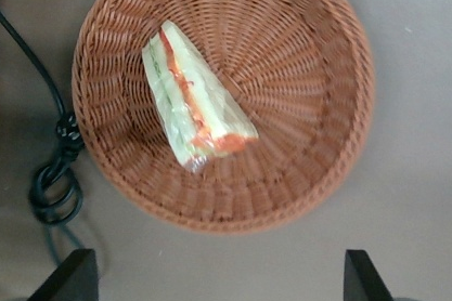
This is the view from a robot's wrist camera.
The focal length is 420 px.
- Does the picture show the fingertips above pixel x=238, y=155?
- Nope.
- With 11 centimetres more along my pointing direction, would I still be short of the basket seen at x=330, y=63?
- Yep.
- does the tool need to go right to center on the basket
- Yep.
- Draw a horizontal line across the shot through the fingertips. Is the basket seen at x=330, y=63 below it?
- Nope.
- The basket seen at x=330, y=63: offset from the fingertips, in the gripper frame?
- 9.0 centimetres to the right / 6.6 centimetres up / 27.9 centimetres forward.
